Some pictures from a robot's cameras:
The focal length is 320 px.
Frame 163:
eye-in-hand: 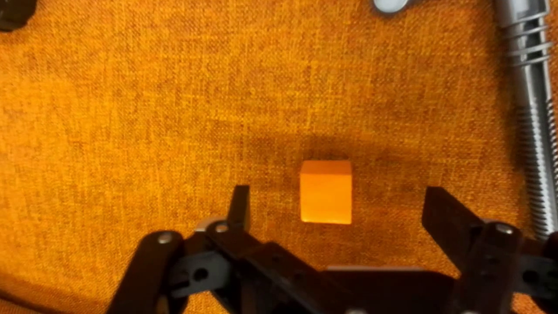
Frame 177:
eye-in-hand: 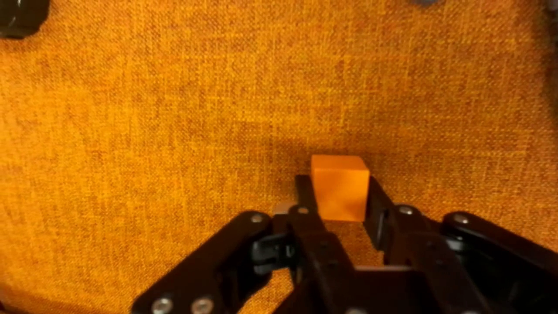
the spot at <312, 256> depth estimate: 9.2 centimetres
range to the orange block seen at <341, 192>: 14.6 centimetres
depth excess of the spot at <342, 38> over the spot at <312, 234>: 4.7 centimetres
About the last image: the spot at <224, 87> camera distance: 16.6 centimetres
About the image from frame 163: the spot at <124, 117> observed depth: 18.7 centimetres
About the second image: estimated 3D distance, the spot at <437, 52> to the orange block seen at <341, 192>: 7.7 centimetres
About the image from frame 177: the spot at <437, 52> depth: 14.6 centimetres
